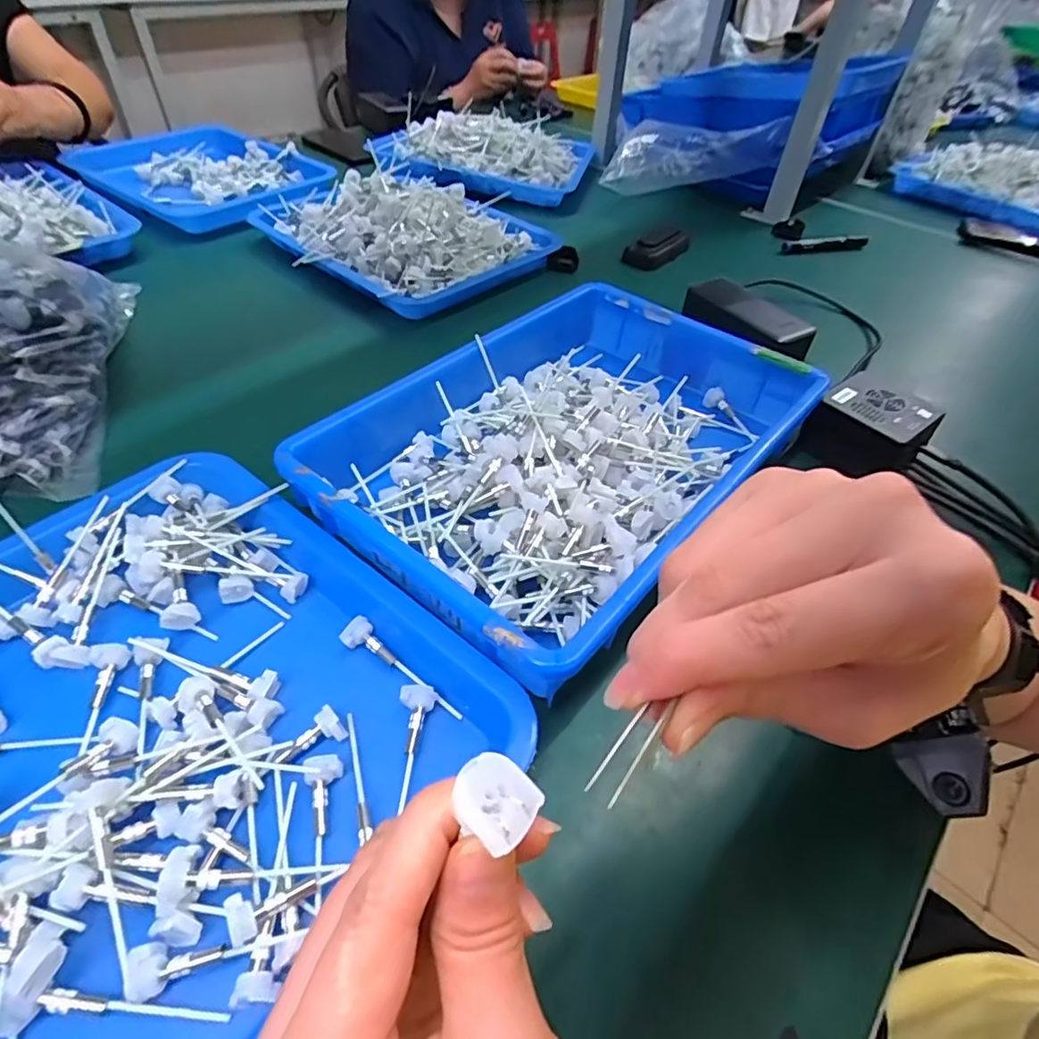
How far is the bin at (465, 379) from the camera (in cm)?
45.0
